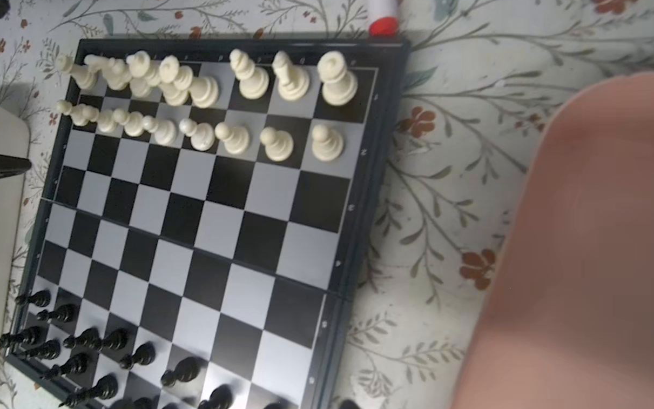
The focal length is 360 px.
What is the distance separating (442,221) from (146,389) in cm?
19.3

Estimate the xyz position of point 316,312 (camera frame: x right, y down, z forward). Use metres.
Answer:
(-0.007, 0.052, 0.188)

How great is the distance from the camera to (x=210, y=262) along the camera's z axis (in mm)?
205

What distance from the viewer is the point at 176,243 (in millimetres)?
211

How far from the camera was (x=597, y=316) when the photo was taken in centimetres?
18.3

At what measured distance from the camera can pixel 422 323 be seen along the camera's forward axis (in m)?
0.198

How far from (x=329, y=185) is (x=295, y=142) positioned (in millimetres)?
30

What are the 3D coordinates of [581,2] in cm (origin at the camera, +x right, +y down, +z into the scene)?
(11.2, -8.7, 20.5)

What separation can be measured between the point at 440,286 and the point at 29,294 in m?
0.286

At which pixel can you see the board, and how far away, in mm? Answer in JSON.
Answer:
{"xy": [200, 228], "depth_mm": 209}

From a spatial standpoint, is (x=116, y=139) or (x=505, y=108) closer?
(x=505, y=108)

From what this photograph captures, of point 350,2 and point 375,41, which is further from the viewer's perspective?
point 350,2

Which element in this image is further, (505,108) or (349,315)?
(505,108)

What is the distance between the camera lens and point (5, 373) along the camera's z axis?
0.842 ft

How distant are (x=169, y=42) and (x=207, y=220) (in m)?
0.122

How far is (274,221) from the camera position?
200 millimetres

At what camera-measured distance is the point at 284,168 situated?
203 millimetres

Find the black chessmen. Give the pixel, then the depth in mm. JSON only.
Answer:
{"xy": [216, 401], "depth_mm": 185}

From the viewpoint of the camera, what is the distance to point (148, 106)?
232 millimetres
